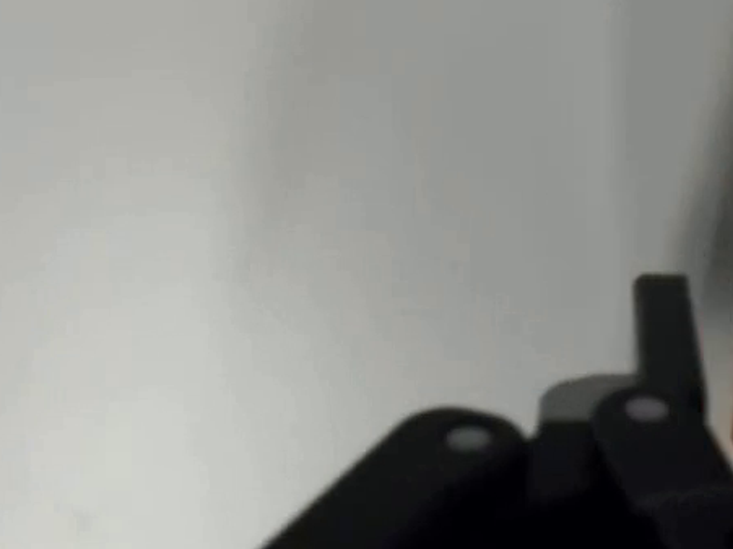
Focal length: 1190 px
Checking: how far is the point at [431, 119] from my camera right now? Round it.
Depth: 0.20 metres.
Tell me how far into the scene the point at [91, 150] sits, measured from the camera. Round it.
Around 0.21 metres.
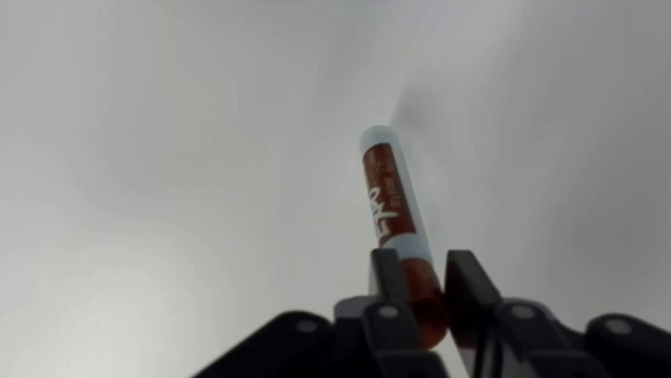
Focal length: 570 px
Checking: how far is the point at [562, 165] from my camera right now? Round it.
Depth: 0.31 metres.
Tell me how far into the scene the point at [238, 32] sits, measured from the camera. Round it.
Around 0.30 metres.
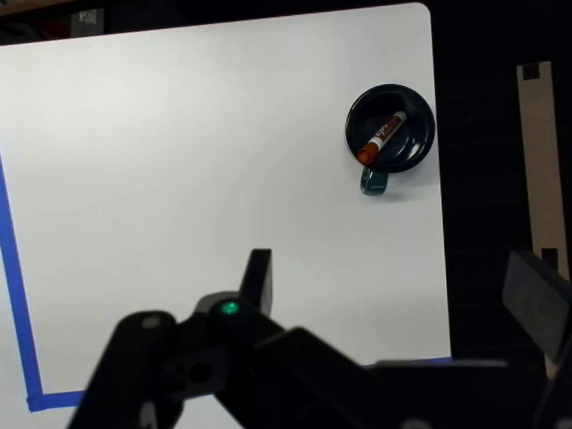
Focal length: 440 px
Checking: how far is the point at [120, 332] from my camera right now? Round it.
Depth: 0.11 metres.
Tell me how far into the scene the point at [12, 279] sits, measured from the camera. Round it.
Around 0.66 metres.
